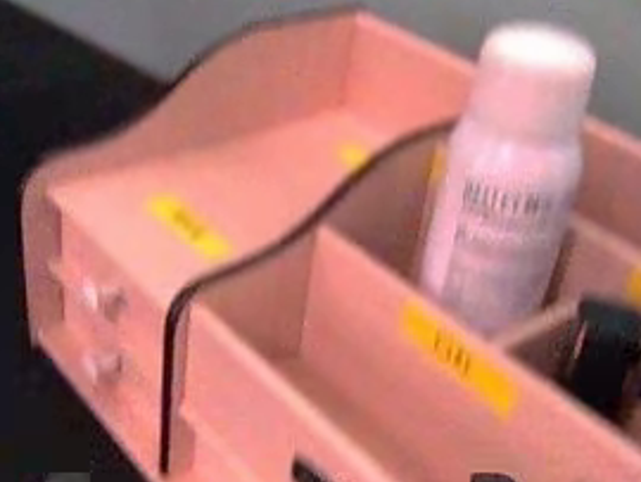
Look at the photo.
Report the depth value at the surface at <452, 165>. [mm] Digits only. 312
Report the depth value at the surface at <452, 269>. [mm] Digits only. 323
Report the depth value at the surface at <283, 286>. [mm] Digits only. 356
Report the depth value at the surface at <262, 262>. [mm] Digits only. 342
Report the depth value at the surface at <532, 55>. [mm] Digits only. 285
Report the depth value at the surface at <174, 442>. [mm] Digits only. 359
